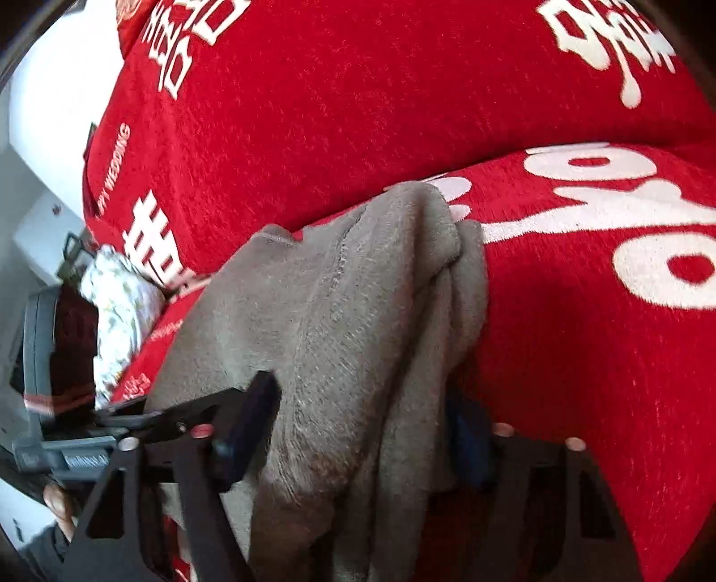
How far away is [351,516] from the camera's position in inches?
2.85

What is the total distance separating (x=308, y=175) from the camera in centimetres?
28.8

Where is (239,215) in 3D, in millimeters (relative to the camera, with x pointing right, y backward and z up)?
(-162, -365, 132)

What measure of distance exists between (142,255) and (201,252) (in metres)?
0.295

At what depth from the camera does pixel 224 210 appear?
1.185ft

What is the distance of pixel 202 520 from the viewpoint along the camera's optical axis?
4.2 centimetres

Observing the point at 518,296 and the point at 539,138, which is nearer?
the point at 518,296

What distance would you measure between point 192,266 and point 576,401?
60.8cm

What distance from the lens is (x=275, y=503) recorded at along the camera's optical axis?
0.225ft

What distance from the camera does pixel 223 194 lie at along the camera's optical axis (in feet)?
1.101

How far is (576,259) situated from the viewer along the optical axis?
0.111 meters

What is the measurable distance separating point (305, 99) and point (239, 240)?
0.270m

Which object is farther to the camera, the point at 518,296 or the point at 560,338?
the point at 518,296

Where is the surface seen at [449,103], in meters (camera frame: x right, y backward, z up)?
(0.087, -0.183, 0.177)

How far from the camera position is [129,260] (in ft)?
2.069

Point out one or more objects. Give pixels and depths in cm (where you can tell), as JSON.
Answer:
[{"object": "white wall", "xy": [54, 112]}, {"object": "cream patterned cloth", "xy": [121, 305], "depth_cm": 54.6}]

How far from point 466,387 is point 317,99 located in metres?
0.268

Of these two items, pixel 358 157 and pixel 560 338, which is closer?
pixel 560 338
